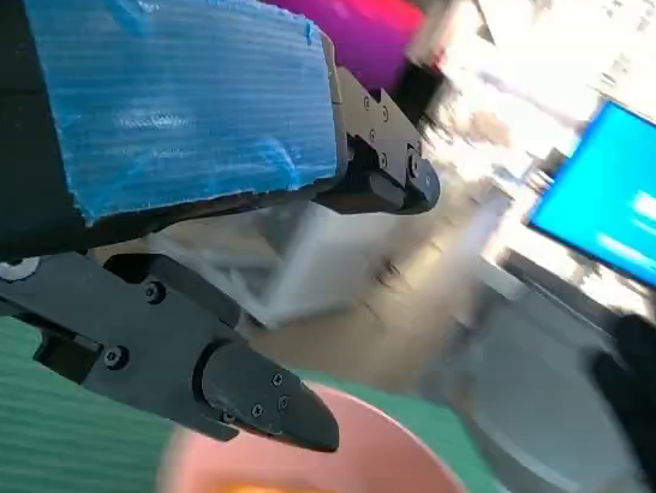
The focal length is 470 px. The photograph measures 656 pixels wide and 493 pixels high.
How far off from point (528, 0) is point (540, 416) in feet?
15.23

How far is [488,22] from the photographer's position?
4561mm

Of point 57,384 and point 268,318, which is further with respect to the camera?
point 268,318

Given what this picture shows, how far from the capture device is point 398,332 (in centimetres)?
224.9

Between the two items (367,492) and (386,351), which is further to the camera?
(386,351)

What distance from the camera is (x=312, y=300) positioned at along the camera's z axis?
1.92m

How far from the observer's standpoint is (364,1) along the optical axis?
5.386 feet

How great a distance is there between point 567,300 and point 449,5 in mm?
4444

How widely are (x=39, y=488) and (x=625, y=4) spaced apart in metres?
5.53

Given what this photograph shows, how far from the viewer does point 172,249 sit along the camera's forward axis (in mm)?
1217

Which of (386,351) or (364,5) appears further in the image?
(386,351)

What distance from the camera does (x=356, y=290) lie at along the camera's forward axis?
87.65 inches

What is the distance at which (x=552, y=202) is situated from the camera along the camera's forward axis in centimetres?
115.3

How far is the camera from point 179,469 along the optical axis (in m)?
0.22

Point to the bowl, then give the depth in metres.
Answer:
(355, 470), 0.334 metres

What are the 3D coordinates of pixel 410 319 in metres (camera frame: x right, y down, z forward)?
(0.428, 0.379, 2.432)

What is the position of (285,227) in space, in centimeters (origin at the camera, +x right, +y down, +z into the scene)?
(-13.7, -5.9, 153.8)

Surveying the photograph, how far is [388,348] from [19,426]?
1.88 m
